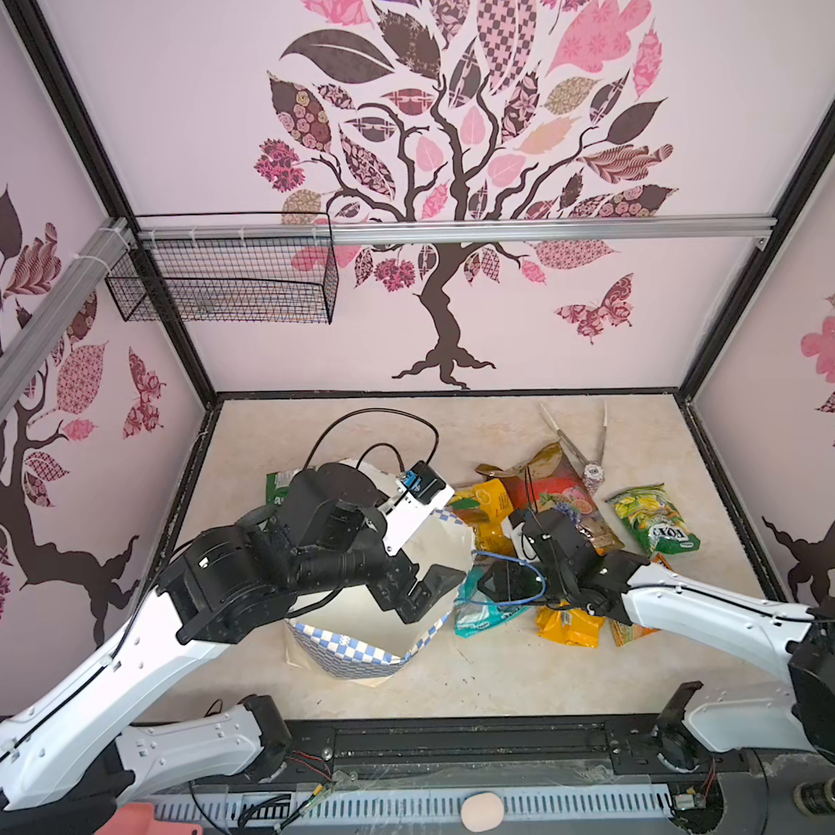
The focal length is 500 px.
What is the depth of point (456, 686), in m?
0.821
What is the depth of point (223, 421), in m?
1.207
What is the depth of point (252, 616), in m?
0.397
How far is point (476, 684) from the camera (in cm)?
82.5
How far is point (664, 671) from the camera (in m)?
0.834
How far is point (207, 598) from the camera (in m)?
0.384
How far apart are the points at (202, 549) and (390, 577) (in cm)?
18.6
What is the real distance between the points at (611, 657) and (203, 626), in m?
0.713
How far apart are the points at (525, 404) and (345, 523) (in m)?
0.869
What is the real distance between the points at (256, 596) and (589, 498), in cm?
76.4
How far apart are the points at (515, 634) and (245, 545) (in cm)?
60.1
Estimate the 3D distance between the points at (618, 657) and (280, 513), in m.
0.681
